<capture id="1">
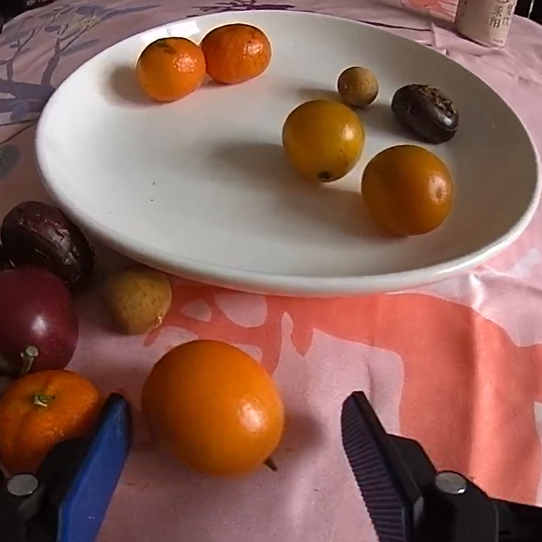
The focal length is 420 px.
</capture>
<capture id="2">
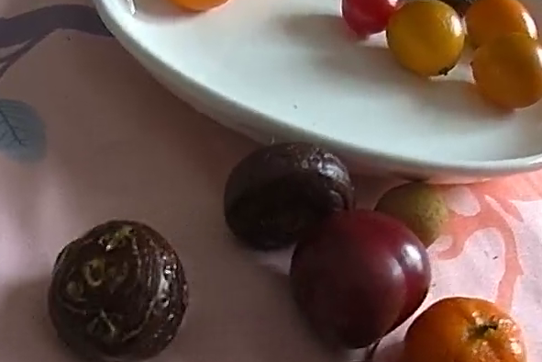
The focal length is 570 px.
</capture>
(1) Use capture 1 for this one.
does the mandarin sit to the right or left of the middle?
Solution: Left
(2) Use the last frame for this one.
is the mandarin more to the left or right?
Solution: Right
